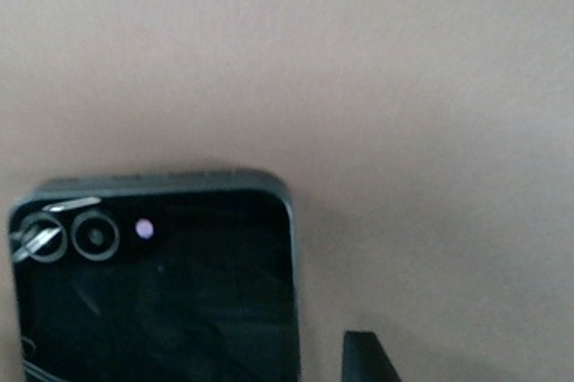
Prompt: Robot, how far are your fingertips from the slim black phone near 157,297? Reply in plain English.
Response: The distance separating the slim black phone near 157,297 from the fingertips is 15 millimeters.

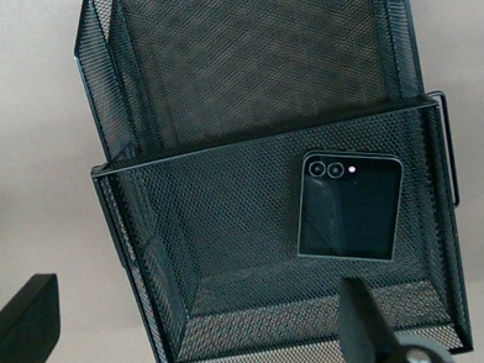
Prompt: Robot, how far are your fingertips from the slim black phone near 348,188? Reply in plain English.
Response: The distance separating the slim black phone near 348,188 from the fingertips is 204 millimeters.

